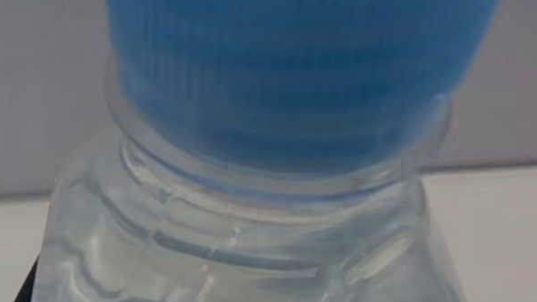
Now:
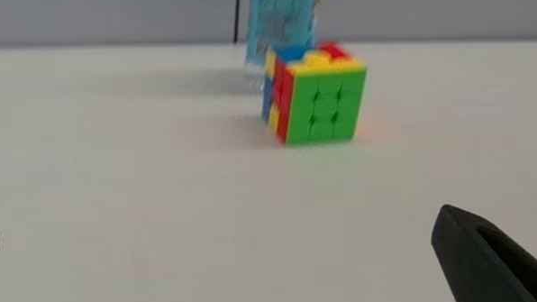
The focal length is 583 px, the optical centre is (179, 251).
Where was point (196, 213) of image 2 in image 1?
out of view
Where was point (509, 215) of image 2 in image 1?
out of view
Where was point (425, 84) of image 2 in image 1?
[517, 287]
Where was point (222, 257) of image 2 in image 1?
out of view
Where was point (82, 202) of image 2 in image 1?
out of view
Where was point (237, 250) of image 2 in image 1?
out of view
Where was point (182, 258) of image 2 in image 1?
out of view
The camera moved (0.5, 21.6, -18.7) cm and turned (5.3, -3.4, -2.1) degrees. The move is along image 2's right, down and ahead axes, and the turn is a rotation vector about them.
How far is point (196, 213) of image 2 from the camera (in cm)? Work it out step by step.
In image 1: out of view, so can't triangulate
Estimated depth ≈ 36.8 cm
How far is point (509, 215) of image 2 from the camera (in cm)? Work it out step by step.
In image 1: out of view, so can't triangulate
Estimated depth ≈ 36.5 cm
